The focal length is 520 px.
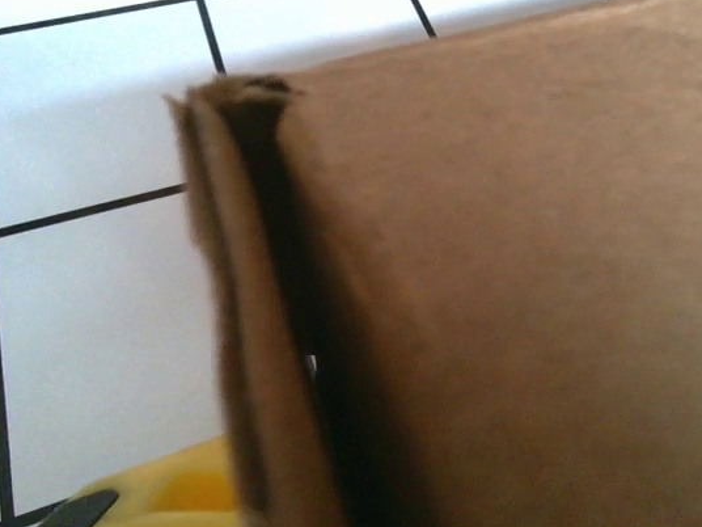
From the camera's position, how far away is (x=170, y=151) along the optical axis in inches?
8.30

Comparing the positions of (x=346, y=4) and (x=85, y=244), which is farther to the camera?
(x=346, y=4)

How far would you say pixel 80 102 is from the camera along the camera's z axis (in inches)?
8.55

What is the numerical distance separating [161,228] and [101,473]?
86 millimetres

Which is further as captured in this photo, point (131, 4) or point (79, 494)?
point (131, 4)

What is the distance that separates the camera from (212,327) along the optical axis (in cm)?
18.3

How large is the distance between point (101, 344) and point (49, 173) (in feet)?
0.244

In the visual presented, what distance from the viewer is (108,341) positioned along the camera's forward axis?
7.17 inches

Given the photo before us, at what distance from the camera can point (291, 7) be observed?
0.797ft

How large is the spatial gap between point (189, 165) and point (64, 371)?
0.288ft

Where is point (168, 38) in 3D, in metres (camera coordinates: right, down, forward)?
(-0.082, -0.101, 0.232)

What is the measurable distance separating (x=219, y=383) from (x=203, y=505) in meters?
0.105

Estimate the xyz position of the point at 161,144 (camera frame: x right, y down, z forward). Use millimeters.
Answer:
(-77, -49, 212)

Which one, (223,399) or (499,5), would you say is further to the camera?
(499,5)

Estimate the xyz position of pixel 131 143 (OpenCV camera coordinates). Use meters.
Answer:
(-0.089, -0.049, 0.211)

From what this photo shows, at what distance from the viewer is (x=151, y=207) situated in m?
0.201

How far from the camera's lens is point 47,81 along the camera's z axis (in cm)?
22.0

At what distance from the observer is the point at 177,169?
0.208 metres

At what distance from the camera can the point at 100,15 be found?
235 mm

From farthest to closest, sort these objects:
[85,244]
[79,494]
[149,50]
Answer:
[149,50] > [85,244] > [79,494]

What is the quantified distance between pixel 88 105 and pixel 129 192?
1.84 inches

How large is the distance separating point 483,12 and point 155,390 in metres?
0.223

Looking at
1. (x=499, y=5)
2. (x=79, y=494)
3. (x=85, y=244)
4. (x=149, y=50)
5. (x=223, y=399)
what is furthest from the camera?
(x=499, y=5)
